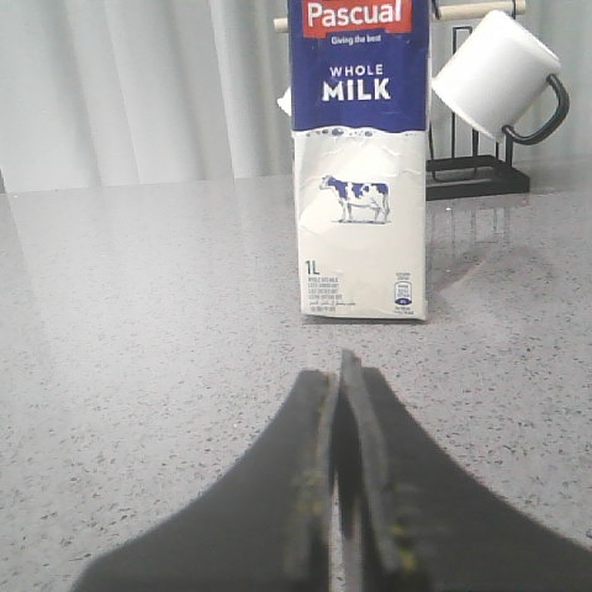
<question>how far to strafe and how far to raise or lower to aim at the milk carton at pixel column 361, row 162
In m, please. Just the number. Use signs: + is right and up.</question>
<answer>0.017, 0.013</answer>
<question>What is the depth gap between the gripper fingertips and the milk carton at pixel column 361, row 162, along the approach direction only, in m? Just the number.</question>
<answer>0.226</answer>
